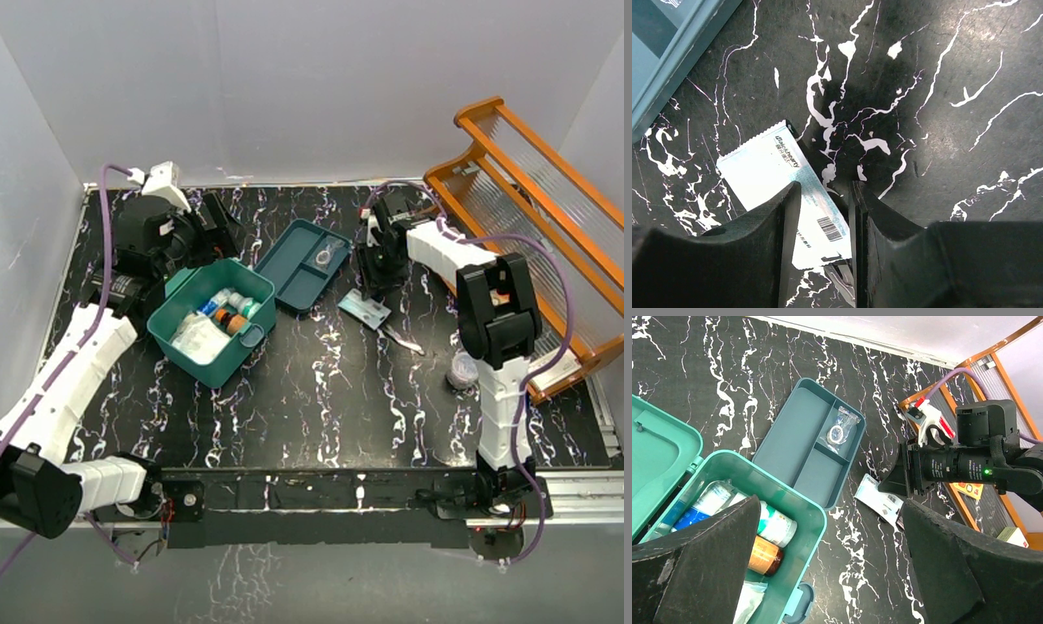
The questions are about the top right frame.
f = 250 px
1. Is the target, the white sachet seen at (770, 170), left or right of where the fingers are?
Left
